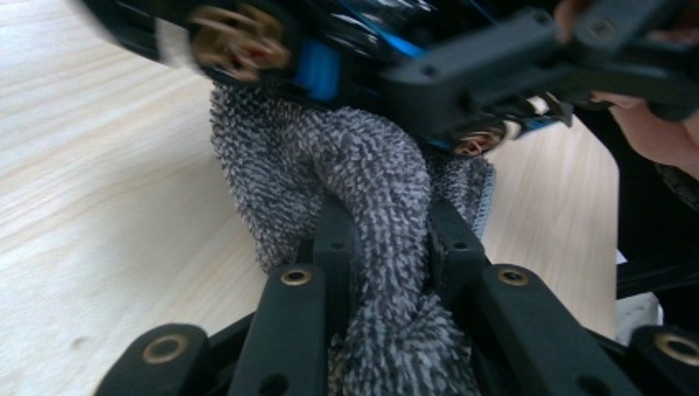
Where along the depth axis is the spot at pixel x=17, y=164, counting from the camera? About 11.9 centimeters from the camera.
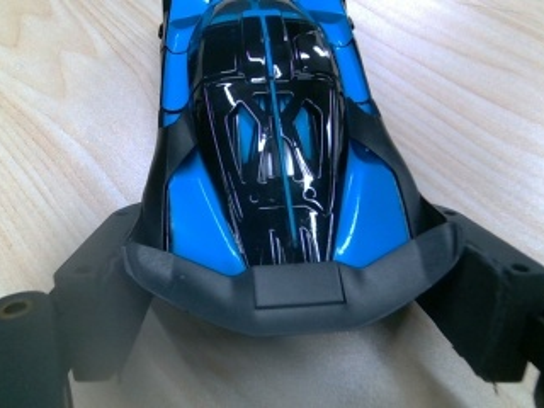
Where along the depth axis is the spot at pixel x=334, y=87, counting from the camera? About 8.2 centimeters from the camera.
